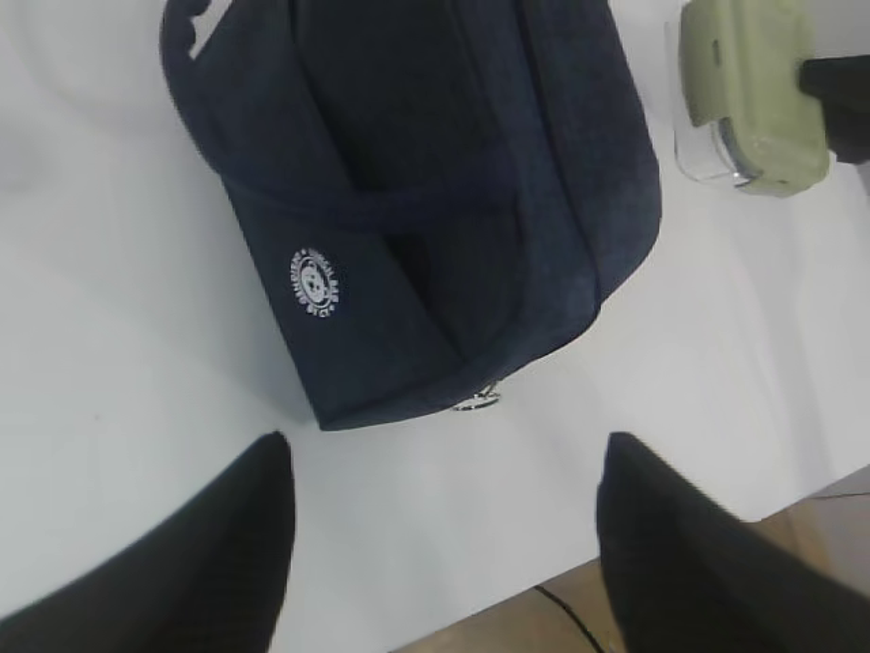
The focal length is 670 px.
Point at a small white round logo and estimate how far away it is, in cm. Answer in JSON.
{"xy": [317, 282], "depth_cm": 21.7}
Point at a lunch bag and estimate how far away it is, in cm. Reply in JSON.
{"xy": [409, 204], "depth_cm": 16.0}
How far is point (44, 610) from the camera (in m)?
0.068
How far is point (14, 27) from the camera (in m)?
0.254
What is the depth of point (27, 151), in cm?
24.6
